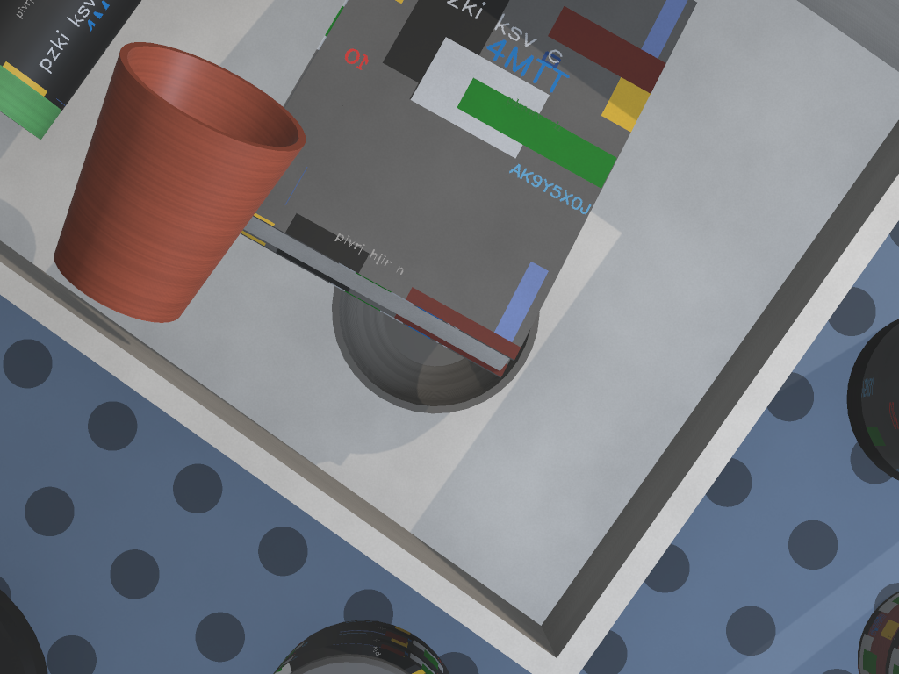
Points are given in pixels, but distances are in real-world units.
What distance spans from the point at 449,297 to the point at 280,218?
0.237ft

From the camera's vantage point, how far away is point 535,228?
1.028 metres

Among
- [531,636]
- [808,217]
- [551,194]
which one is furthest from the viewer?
[808,217]

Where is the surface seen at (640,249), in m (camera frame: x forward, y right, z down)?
(1.103, 0.081, -0.037)

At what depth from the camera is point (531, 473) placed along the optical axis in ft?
3.605

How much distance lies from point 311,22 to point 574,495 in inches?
9.09

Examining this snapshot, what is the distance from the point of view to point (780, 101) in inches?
43.51

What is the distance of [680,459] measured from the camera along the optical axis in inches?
39.22

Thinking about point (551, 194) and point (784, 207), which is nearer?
point (551, 194)

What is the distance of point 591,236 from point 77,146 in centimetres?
22.2

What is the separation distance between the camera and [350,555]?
3.611 ft

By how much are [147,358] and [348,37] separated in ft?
0.513

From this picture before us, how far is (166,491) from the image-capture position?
1.102 metres

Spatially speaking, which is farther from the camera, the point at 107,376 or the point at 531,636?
the point at 107,376

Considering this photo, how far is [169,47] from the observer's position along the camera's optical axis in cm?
98.7

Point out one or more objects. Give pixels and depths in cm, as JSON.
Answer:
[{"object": "cup", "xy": [169, 180], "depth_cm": 93.9}]

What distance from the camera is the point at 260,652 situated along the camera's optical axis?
1.099 metres

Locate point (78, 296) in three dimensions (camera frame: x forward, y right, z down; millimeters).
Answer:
(1102, -158, -17)
